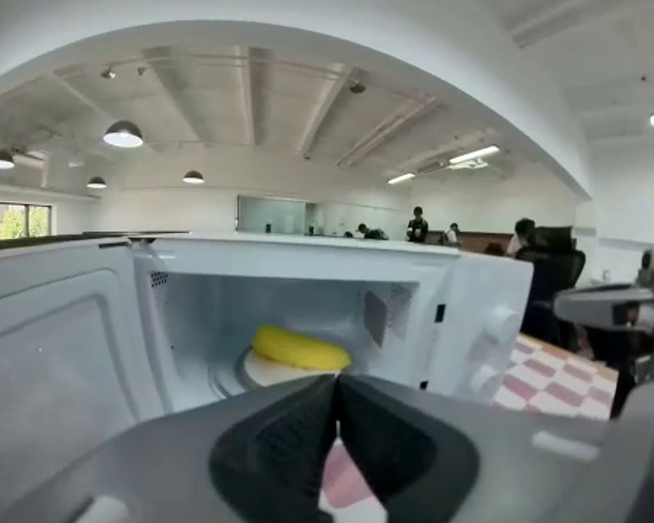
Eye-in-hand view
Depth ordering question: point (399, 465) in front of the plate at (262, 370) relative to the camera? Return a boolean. true
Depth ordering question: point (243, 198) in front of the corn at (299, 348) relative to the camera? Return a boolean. false
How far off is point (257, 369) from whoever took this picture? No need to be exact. Seen from the camera, point (257, 369) lies at a depth of 30 centimeters.
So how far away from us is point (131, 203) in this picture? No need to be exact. The depth of point (131, 203) is 385 centimeters.
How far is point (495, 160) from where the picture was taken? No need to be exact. From the viewpoint of this photo, point (495, 160) is 390 centimeters away.
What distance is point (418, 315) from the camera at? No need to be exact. In this image, the depth of point (418, 315) is roughly 23 centimeters.
